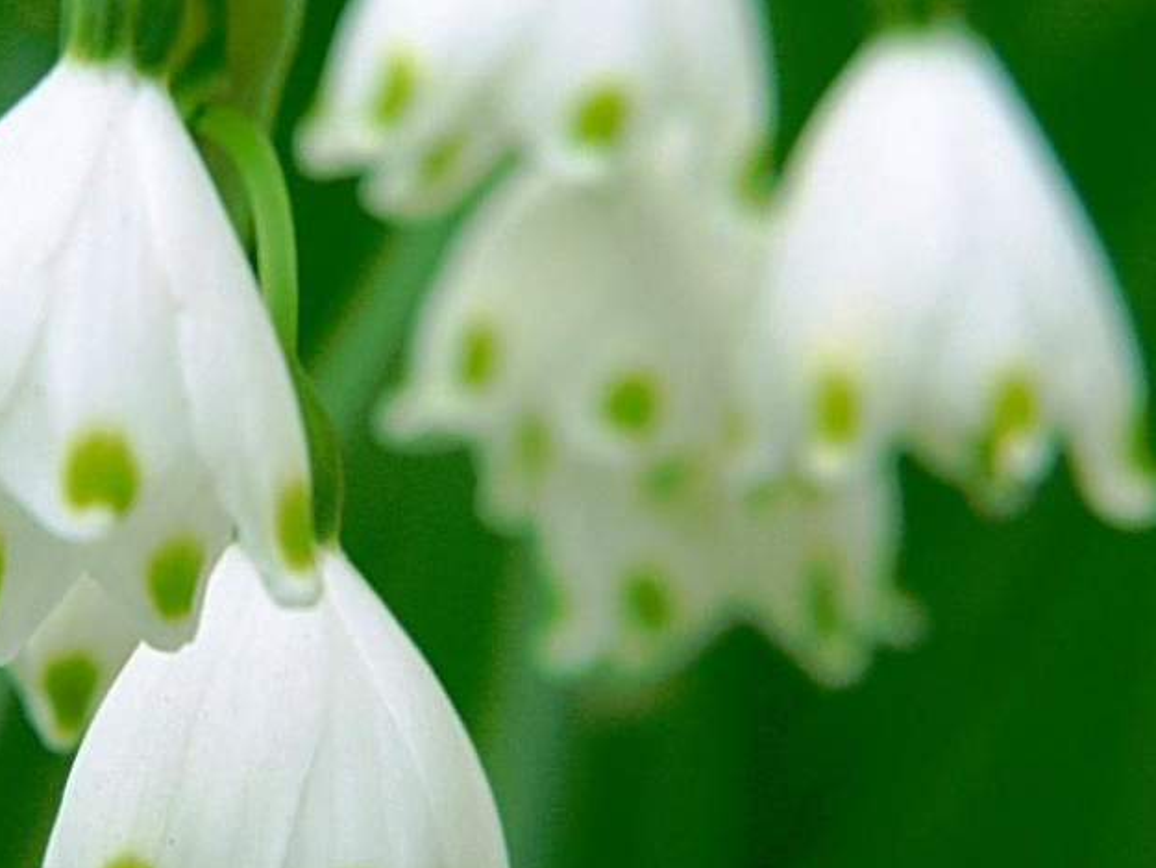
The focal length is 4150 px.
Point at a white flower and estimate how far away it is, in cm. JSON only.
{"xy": [65, 387], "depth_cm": 13.0}
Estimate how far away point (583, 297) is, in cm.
18.8
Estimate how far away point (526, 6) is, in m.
0.161
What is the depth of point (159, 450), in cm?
12.9
